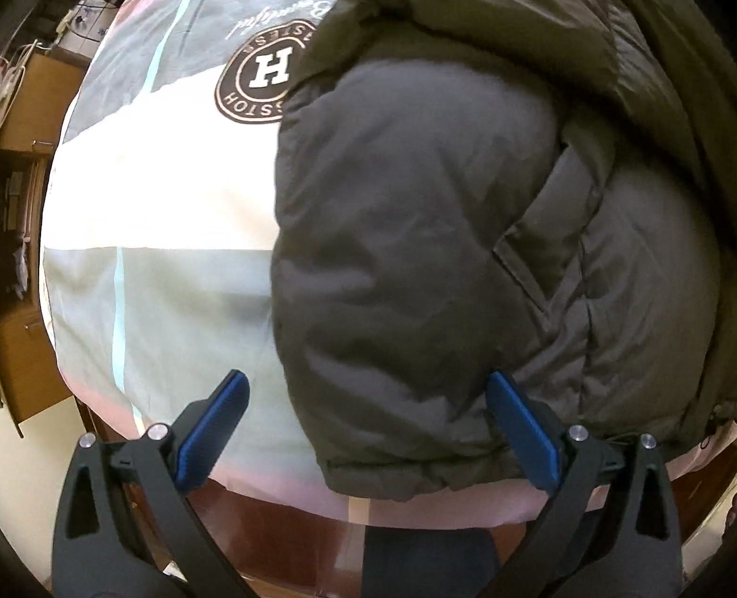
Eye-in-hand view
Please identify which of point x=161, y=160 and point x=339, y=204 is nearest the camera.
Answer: point x=339, y=204
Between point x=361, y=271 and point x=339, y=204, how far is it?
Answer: 27 mm
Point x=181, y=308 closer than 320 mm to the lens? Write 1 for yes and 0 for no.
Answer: 1
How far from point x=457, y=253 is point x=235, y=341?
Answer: 139 mm
